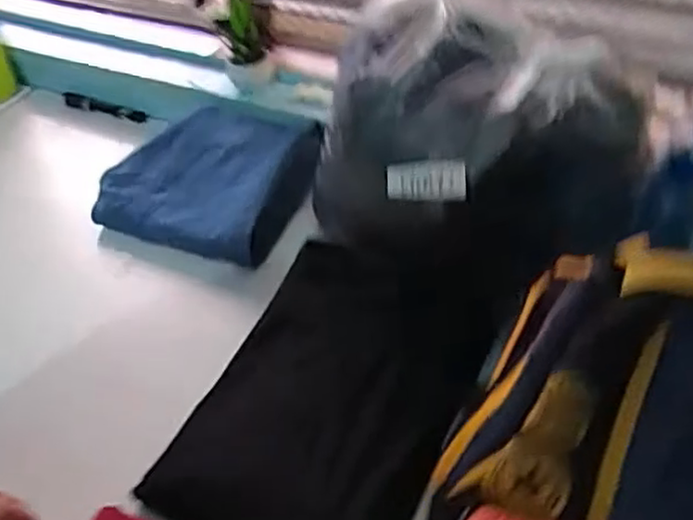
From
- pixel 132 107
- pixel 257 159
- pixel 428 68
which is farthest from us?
pixel 132 107

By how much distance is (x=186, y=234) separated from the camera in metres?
0.776

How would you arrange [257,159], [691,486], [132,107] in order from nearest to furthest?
[691,486] → [257,159] → [132,107]

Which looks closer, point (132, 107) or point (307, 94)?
point (307, 94)

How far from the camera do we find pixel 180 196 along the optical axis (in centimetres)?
80.7

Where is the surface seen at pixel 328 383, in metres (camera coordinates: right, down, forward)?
(-0.018, 0.103, 0.597)

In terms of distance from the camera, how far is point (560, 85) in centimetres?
60.0

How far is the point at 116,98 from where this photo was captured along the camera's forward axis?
1006 millimetres

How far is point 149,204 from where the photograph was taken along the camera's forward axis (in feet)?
2.639

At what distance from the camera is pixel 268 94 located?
912mm

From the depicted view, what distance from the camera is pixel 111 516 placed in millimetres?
507

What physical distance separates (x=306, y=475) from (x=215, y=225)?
1.021 feet

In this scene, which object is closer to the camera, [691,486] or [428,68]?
[691,486]

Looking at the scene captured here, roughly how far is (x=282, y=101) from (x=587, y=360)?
59.8 cm

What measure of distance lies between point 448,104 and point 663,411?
317 mm

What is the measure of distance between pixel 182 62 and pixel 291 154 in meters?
0.297

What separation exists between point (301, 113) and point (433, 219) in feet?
1.002

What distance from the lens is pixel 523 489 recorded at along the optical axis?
1.331 ft

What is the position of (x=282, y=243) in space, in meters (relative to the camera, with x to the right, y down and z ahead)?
(-0.075, -0.019, 0.778)

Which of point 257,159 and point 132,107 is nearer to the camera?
point 257,159

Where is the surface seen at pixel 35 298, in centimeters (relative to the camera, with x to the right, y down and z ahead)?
(-36.9, 4.5, 79.4)

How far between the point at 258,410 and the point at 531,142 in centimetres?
31.4

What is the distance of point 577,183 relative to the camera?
626mm
